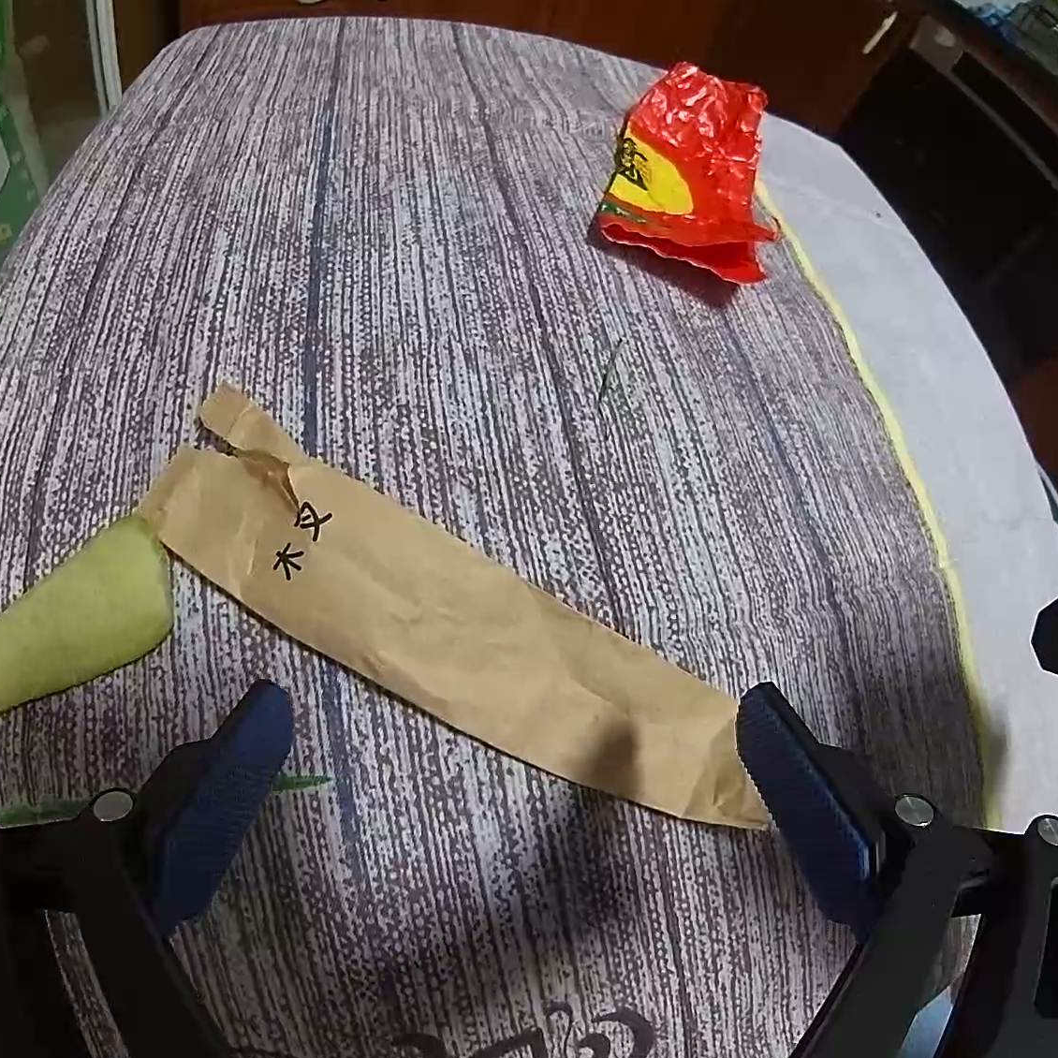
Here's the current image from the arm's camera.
To fit around the long brown paper sleeve, the fingers should spread 0.039 metres.
Out of the pale green peel and the grey tablecloth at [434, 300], the one further from the camera is the grey tablecloth.
Between the long brown paper sleeve at [451, 629] and the pale green peel at [58, 629], the distance is 0.100 metres.
From where the picture was taken, the long brown paper sleeve is about 0.129 metres away.
